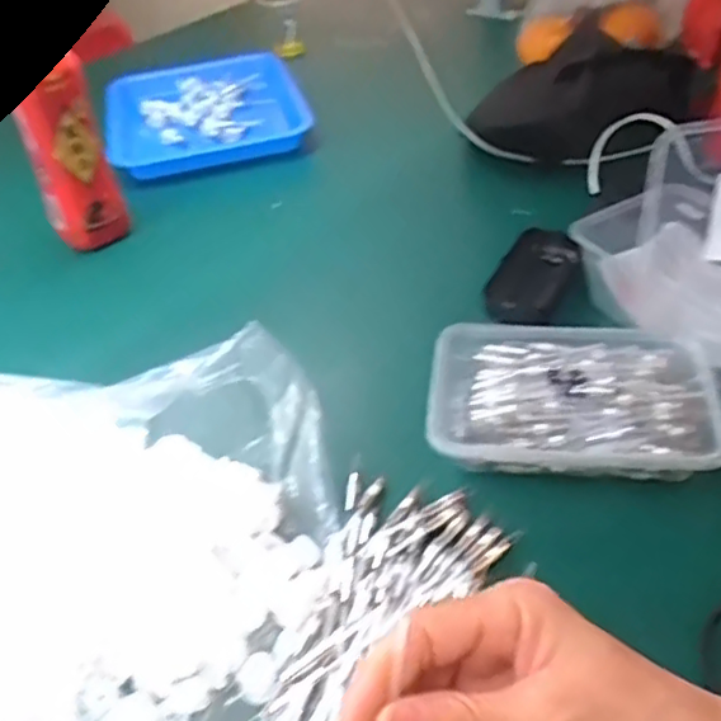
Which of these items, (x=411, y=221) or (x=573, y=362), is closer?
(x=573, y=362)

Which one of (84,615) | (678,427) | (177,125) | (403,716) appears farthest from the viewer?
(177,125)

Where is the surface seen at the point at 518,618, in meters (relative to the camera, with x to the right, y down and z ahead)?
(0.054, 0.089, 0.260)

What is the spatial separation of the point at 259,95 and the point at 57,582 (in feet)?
2.384

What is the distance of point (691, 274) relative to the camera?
22.99 inches

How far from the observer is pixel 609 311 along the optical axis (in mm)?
589

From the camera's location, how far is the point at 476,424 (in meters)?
0.477

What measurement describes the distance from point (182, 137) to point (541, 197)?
1.440 feet

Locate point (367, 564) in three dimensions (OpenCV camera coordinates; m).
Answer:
(0.004, 0.111, 0.411)

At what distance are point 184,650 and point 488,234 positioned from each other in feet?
1.629

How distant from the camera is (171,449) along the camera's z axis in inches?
18.77

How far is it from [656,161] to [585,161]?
14.8 cm

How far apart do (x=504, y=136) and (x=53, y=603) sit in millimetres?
594

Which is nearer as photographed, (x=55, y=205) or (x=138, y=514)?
(x=138, y=514)

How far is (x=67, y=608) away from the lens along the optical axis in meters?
0.407

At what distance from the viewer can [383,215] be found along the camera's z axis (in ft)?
2.485

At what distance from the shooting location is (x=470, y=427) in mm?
481

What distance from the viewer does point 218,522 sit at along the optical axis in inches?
17.27

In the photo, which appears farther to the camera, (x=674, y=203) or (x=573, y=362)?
(x=674, y=203)

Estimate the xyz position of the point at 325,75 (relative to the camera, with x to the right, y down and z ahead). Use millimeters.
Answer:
(-54, -438, 1162)

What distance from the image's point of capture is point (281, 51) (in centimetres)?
115.8

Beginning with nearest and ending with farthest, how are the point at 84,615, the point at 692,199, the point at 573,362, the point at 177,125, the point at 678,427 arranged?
the point at 84,615, the point at 678,427, the point at 573,362, the point at 692,199, the point at 177,125

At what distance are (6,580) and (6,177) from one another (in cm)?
58.2
